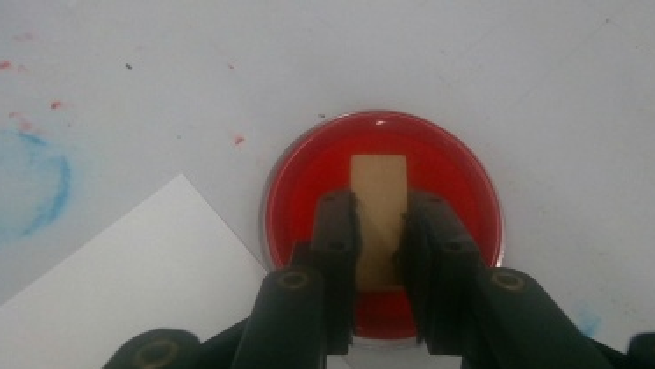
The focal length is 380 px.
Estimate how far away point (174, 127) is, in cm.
14.4
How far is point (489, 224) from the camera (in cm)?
12.3
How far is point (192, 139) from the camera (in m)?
0.143
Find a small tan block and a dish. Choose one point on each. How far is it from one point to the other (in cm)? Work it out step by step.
Small tan block: pixel (380, 187), depth ≈ 10.0 cm
Dish: pixel (299, 185), depth ≈ 12.5 cm
Difference across the image ≈ 2.4 cm
Depth difference = 12.5 − 10.0 = 2.5 cm
Straight-line distance = √(difference across the image² + depth difference²) = √(2.4² + 2.5²) = 3.5 cm
